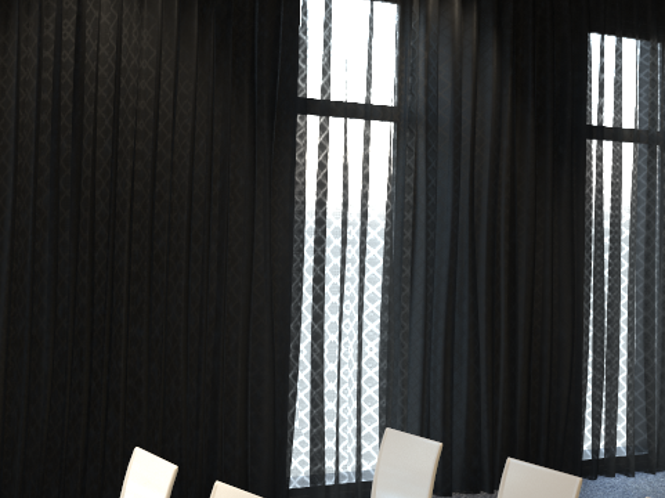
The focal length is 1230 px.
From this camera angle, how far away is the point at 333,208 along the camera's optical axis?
7.07 metres

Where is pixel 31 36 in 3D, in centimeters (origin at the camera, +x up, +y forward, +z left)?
(108, 623, 153)

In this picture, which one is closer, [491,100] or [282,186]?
[282,186]

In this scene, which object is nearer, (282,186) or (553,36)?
(282,186)

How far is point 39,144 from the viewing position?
630 centimetres

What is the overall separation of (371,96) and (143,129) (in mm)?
1390

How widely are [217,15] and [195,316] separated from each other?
1650mm

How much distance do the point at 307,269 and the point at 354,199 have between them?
0.52 metres

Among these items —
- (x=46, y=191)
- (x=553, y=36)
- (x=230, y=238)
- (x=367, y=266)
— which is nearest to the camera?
(x=46, y=191)

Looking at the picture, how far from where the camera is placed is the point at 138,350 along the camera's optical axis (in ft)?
21.3

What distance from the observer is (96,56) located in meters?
6.30

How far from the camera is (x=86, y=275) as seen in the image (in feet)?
20.7

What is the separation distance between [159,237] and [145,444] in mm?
1077

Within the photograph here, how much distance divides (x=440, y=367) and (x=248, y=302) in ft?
4.48

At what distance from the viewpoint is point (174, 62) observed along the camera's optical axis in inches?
257

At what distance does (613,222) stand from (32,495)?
409 centimetres

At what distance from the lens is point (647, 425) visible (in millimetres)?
8259

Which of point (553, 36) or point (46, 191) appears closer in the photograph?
point (46, 191)

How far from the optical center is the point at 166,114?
6554mm

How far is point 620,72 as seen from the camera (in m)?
8.10

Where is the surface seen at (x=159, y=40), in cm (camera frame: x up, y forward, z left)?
(110, 648, 91)

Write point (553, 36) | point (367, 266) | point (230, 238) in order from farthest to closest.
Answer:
point (553, 36) > point (367, 266) > point (230, 238)

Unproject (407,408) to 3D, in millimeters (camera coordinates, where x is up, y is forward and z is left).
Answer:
(-934, 7267, -441)
